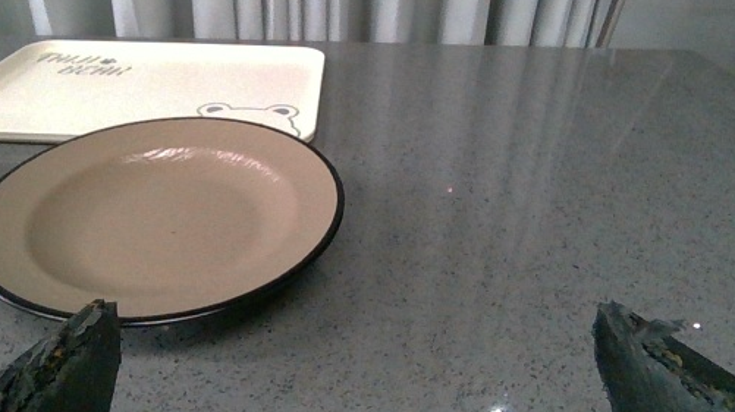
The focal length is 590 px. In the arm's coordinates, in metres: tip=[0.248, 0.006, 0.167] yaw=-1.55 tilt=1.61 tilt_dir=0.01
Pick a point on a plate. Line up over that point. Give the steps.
Plate: pixel (157, 217)
Going straight down, the gripper lands: below the image
Offset right in the image ≈ -0.103 m
Offset up in the image ≈ 0.253 m
Image right, in the arm's axes = (cos(yaw), sin(yaw)) = (cos(-1.55), sin(-1.55)) = (0.021, -1.000)
Image up, in the arm's axes = (-sin(yaw), cos(yaw)) = (1.000, 0.021)
Move = offset right × image right + offset up × image up = -0.103 × (0.021, -1.000) + 0.253 × (1.000, 0.021) = (0.251, 0.108) m
Goal = tip + move = (0.248, 0.006) + (0.251, 0.108) = (0.499, 0.114) m
Length of the move = √(0.251² + 0.108²) = 0.273 m
Lined up already (within 0.02 m)? 0.273 ≥ 0.02, so no
